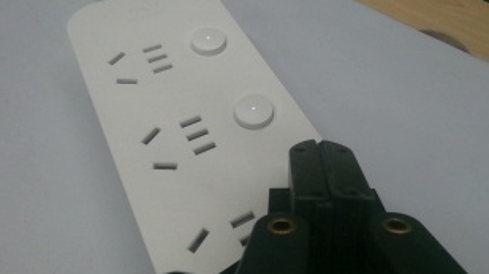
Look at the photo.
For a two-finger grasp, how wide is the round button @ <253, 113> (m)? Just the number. 0.014
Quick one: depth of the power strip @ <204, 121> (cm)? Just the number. 12.2
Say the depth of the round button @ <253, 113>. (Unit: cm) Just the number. 12.4
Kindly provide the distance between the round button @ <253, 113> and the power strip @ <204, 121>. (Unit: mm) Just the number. 18
